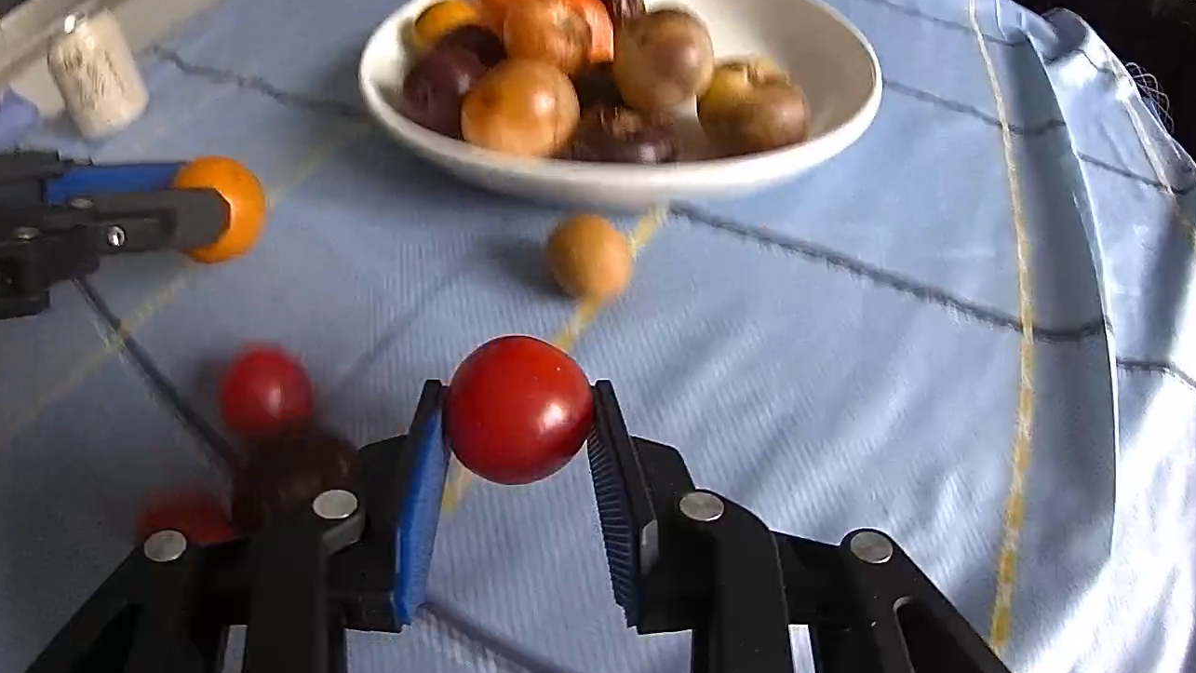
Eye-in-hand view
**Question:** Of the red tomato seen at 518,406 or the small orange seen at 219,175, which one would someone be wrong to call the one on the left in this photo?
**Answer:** the red tomato

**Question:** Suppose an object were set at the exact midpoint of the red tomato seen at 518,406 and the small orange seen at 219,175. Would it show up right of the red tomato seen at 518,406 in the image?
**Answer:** no

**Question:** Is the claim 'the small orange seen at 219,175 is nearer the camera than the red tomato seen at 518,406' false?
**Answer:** yes

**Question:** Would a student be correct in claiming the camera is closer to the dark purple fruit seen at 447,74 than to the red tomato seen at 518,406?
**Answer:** no

